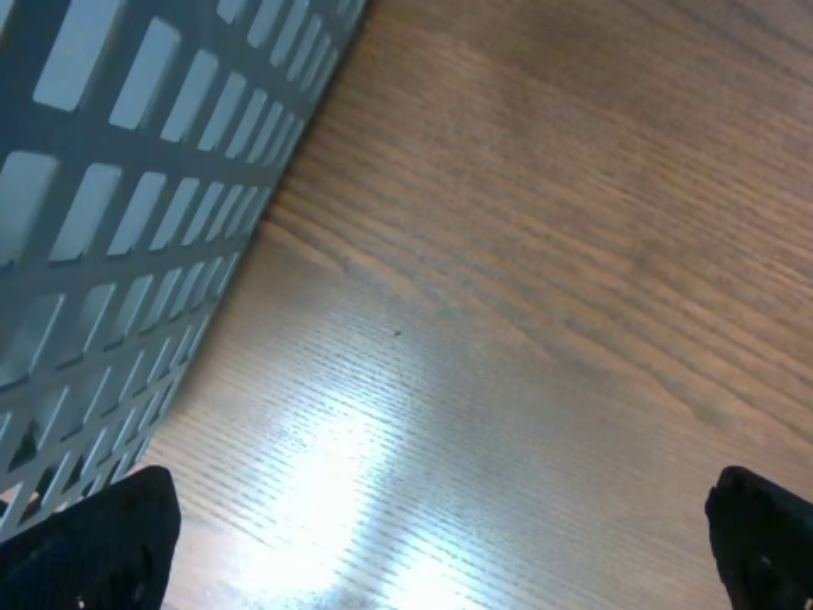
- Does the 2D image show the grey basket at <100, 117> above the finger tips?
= yep
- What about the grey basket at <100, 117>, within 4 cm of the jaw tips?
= nope
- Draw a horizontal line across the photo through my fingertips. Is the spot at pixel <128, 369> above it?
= yep
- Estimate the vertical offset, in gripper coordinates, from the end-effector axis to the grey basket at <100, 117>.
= up by 5.7 cm
